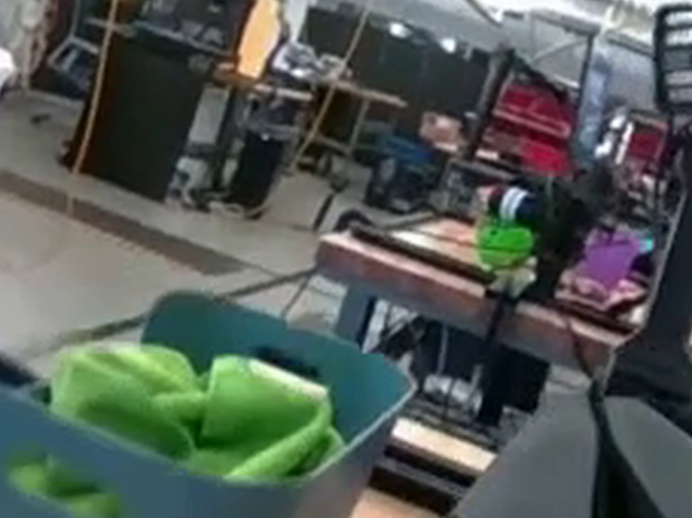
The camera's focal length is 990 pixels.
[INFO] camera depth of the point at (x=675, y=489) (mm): 78
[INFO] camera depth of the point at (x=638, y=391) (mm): 695
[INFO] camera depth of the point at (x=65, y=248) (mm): 4613
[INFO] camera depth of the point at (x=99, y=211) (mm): 5415
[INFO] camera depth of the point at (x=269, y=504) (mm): 438
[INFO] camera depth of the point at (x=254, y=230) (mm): 6054
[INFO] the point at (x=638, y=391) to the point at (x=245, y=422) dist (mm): 299
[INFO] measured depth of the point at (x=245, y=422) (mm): 558
